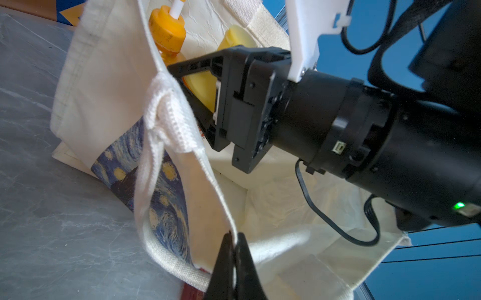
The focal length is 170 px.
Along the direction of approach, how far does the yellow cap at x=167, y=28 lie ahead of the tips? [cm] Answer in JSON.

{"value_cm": 13.0}

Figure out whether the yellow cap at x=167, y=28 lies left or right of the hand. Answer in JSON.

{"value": "left"}

